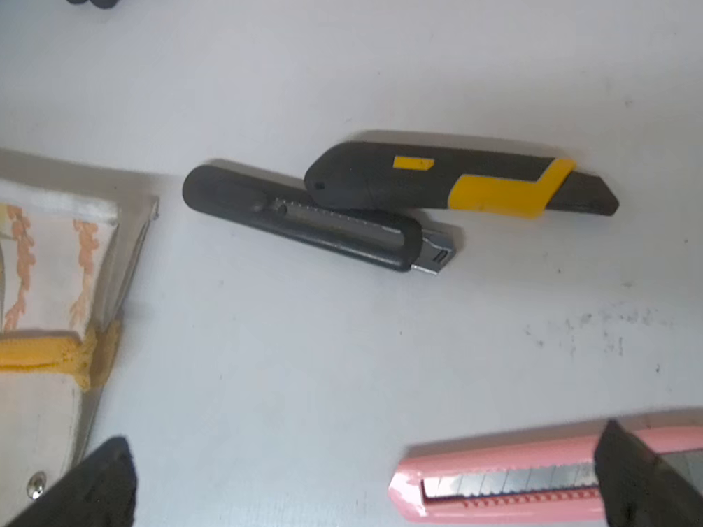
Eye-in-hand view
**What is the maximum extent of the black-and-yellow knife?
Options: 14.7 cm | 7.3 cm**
14.7 cm

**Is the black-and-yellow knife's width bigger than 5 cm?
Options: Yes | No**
No

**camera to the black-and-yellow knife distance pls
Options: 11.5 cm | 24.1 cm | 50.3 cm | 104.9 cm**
24.1 cm

